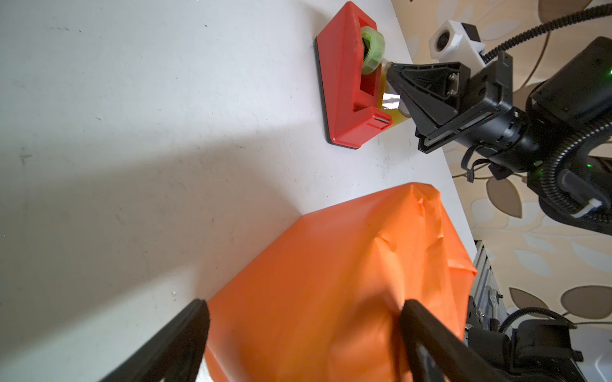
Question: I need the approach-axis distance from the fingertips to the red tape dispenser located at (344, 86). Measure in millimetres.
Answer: roughly 225mm

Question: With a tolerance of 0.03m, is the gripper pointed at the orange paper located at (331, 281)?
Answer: yes

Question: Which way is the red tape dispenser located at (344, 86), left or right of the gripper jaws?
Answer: right

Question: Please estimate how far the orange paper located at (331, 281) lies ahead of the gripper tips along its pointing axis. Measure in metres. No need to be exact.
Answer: roughly 0.01m

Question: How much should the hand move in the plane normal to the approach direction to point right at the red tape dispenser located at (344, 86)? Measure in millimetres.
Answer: right: 52mm; up: 78mm

